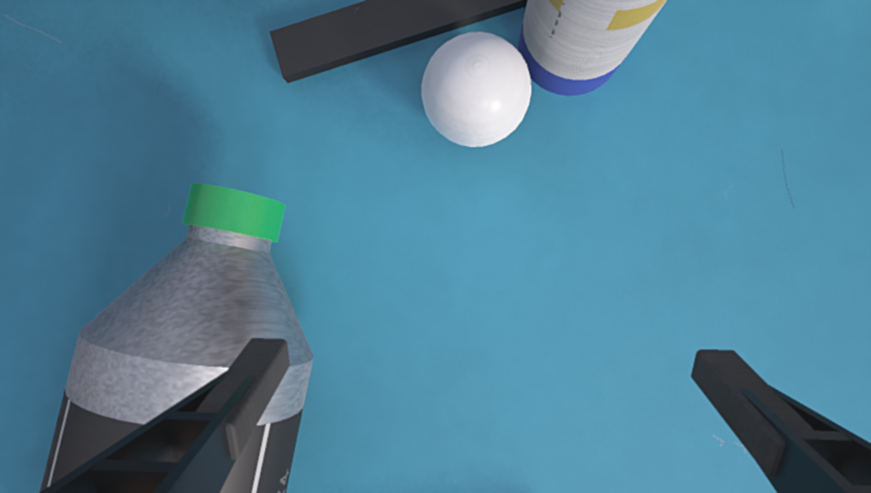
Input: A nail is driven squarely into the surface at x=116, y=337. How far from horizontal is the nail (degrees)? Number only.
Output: 53
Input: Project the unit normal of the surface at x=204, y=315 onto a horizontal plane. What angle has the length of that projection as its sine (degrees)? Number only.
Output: 40
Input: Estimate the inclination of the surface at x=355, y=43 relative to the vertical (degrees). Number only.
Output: 90
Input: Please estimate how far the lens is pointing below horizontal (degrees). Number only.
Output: 84
